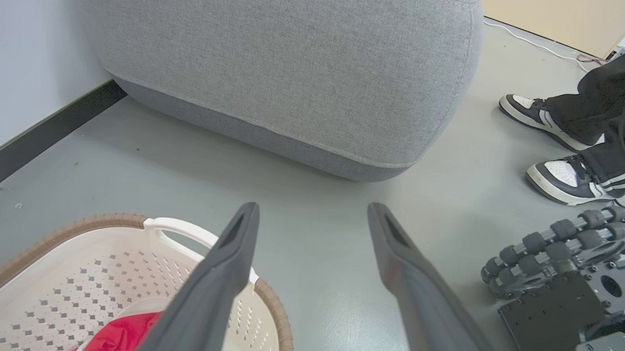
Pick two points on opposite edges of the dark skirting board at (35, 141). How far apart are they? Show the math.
Physical size ≈ 4.2 cm
Edges: (27, 129), (43, 152)
Size in pixels = √((43 − 27)² + (152 − 129)²) = 28 px
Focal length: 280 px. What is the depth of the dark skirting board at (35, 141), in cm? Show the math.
Distance from the camera = focal length × physical size / size in pixels = 280 × 4.2 / 28 = 42.0 cm
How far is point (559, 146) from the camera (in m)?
0.78
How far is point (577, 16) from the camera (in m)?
1.38
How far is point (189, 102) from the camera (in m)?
0.43
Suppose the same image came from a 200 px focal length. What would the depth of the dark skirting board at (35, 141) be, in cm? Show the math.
Distance from the camera = focal length × physical size / size in pixels = 200 × 4.2 / 28 = 30.0 cm
